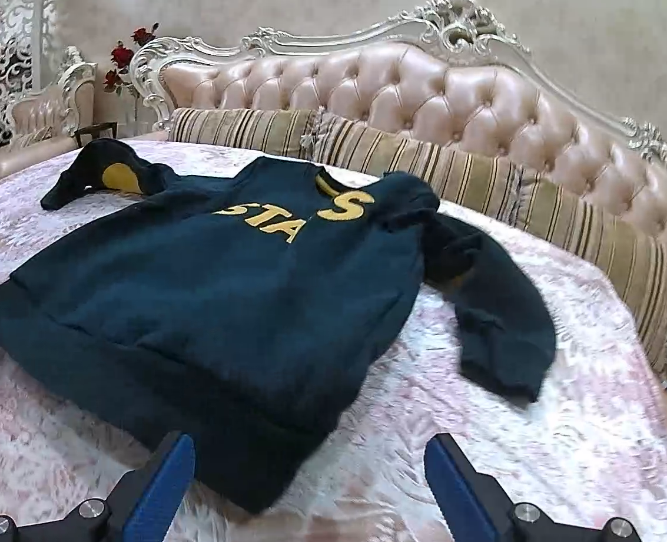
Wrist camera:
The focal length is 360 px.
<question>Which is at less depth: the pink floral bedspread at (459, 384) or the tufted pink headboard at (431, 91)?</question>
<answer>That's the pink floral bedspread.</answer>
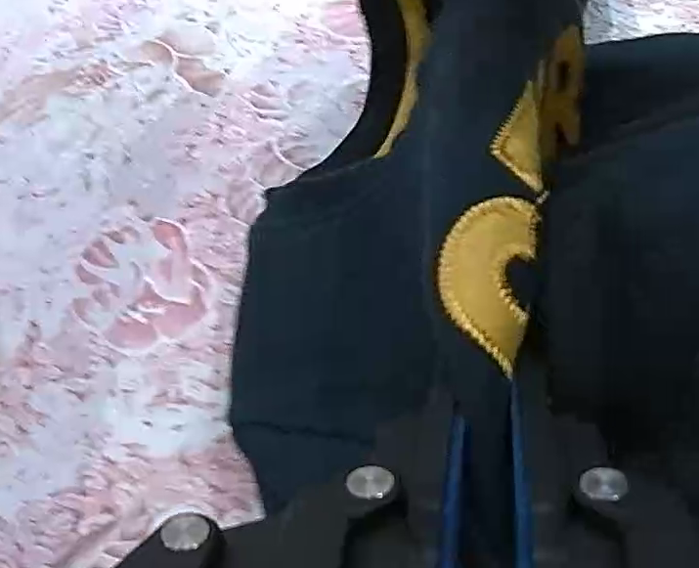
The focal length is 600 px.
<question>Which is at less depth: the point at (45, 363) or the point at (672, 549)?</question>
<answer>That's the point at (672, 549).</answer>
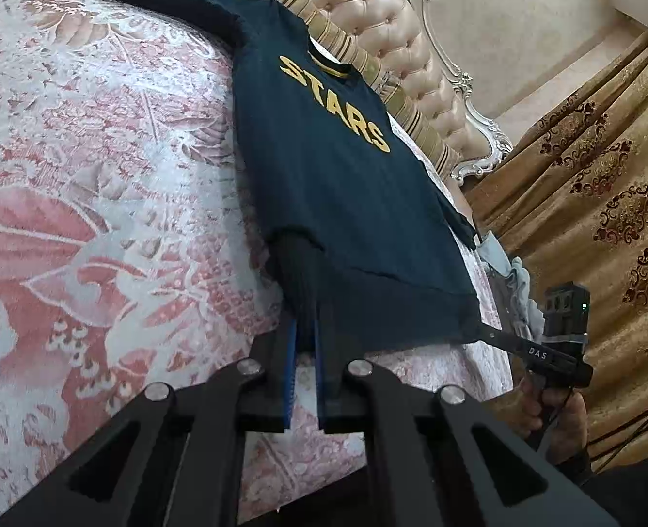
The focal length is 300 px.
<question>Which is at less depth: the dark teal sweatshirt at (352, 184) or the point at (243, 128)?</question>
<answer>That's the point at (243, 128).</answer>
